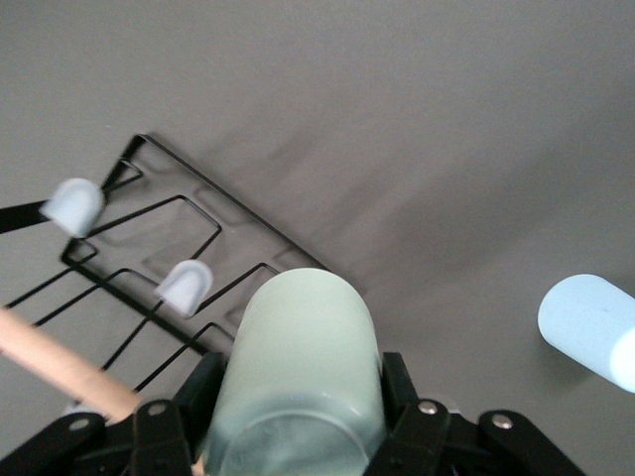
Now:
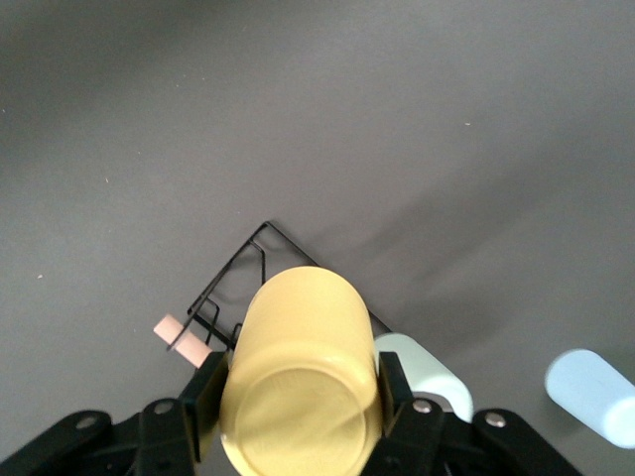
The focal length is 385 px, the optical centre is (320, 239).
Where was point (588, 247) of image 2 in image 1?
[582, 134]
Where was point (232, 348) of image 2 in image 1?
[128, 303]
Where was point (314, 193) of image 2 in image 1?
[200, 92]
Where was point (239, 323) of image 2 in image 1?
[127, 269]
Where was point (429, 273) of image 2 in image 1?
[366, 186]
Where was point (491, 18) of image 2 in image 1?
out of view
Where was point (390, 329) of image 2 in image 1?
[324, 265]
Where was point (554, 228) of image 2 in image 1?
[531, 111]
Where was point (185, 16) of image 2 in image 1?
out of view
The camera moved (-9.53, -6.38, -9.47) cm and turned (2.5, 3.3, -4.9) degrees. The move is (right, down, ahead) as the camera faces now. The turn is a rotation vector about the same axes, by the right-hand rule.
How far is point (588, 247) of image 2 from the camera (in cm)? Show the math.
Same point in image 1: (582, 134)
Lens distortion: small
Without the rotation = (582, 134) rotated by (-2.5, -3.3, 4.9) degrees = (555, 176)
Shift in y = 176 − 247 = -71 px
Pixels from centre = 176 − 239 = -63 px
Depth = (focal length × move down − pixels from centre × move ahead) / shift = (385 × (-6.38) − (-63) × (-9.47)) / (-71) = (-2456.3 − 596.61) / (-71) = -3052.91 / (-71) = 43.0 cm
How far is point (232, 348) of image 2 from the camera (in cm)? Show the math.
Same point in image 1: (128, 303)
Lens distortion: small
Without the rotation = (128, 303) rotated by (-2.5, -3.3, 4.9) degrees = (92, 304)
Shift in x = 92 − 232 = -140 px
Pixels from centre = 92 − 320 = -228 px
Depth = (focal length × move right − pixels from centre × move ahead) / shift = (385 × (-9.53) − (-228) × (-9.47)) / (-140) = (-3669.05 − 2159.16) / (-140) = -5828.21 / (-140) = 41.6 cm
